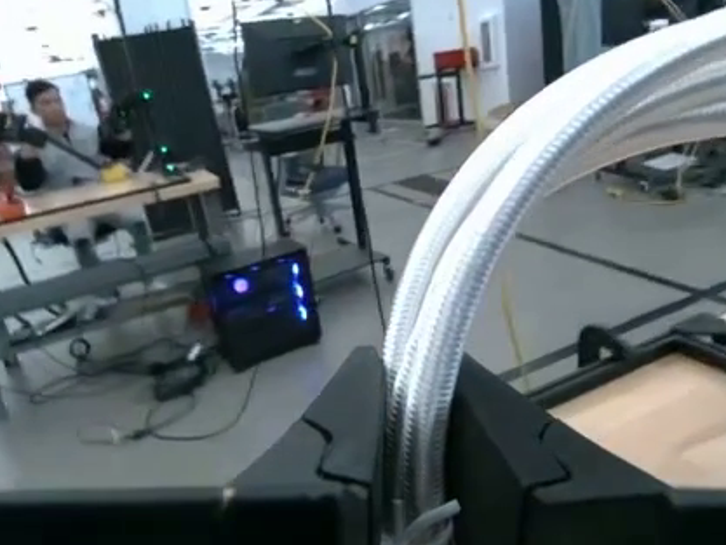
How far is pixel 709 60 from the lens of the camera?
0.282 feet

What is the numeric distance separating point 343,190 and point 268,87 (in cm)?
105.4

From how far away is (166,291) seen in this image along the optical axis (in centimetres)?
285.5

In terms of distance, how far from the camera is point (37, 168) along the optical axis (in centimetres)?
284.6

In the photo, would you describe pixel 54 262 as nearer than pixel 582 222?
Yes

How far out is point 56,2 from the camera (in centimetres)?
289.1

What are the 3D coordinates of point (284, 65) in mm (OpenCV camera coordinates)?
(-407, -1071, 2893)

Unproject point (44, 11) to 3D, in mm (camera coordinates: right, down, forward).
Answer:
(-1669, -1368, 2882)

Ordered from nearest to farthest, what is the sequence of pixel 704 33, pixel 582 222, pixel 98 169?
1. pixel 704 33
2. pixel 98 169
3. pixel 582 222

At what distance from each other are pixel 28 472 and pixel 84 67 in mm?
2133

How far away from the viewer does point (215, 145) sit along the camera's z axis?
318.2 cm

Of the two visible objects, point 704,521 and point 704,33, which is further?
point 704,33

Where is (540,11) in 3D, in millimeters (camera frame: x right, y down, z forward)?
(1625, -2395, 5152)

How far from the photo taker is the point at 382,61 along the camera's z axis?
5.10 meters

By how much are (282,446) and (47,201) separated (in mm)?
2830

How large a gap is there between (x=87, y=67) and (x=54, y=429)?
6.375 ft

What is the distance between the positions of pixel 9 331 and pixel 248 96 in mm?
1624

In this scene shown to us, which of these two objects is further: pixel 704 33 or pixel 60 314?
pixel 60 314

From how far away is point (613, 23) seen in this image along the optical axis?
4.18 metres

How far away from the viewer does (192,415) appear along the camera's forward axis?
2.25 m

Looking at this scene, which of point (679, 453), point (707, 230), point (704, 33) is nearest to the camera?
point (704, 33)

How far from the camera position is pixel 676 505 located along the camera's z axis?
0.124 ft

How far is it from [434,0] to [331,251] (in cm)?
275.2
